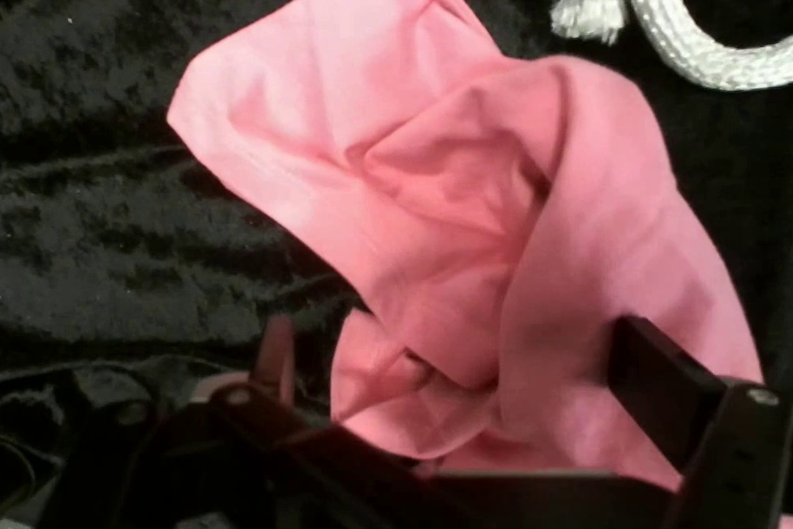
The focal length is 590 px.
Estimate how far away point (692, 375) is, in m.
0.13
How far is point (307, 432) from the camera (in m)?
0.10
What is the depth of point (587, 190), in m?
0.16
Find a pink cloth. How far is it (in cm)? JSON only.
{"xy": [457, 164], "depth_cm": 19.3}
